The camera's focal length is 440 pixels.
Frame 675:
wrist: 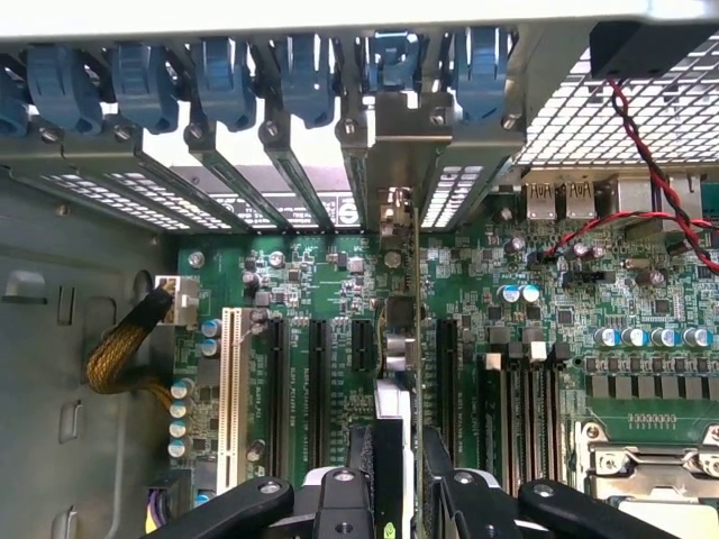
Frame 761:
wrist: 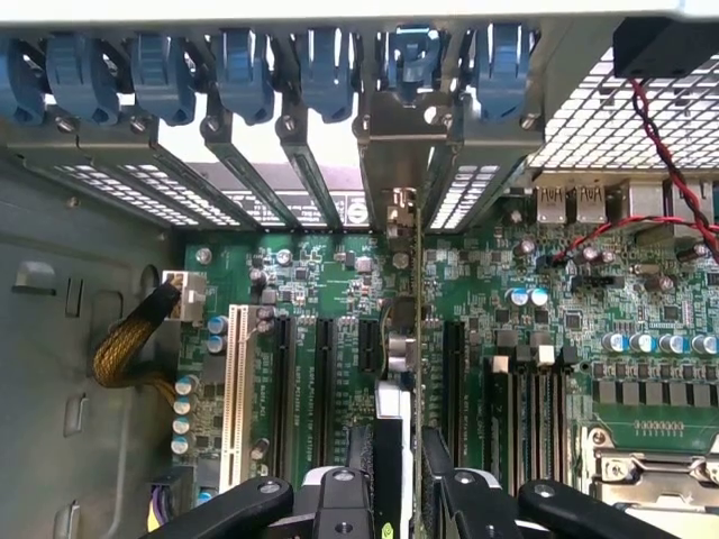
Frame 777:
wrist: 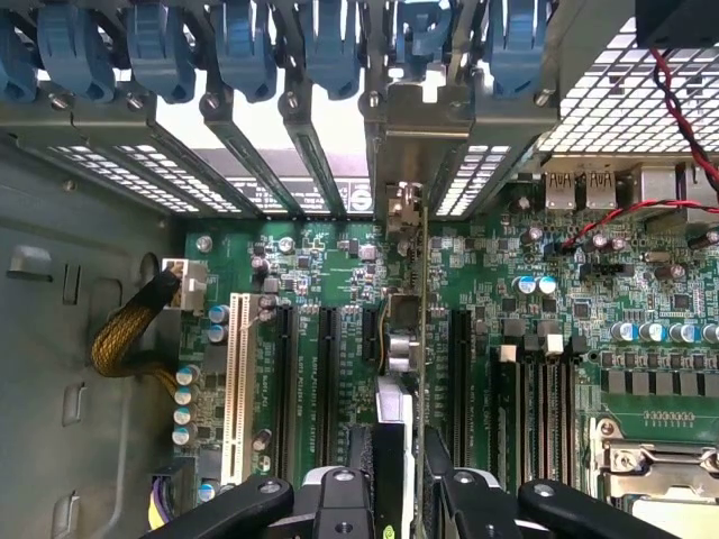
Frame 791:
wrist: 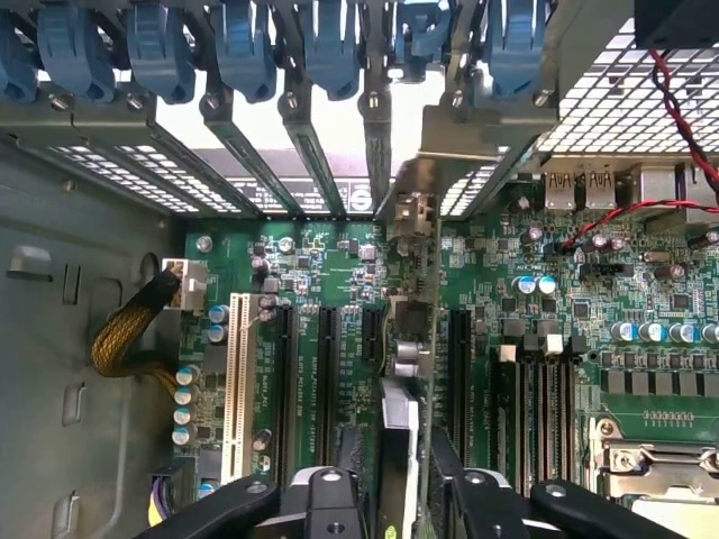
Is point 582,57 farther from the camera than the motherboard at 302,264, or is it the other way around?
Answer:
The motherboard at 302,264.
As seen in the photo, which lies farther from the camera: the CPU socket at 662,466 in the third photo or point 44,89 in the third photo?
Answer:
The CPU socket at 662,466 in the third photo.
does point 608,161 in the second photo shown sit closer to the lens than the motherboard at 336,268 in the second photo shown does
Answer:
Yes.
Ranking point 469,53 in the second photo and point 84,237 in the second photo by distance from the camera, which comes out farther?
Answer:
Point 84,237 in the second photo.
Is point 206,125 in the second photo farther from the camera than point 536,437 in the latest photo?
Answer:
No.
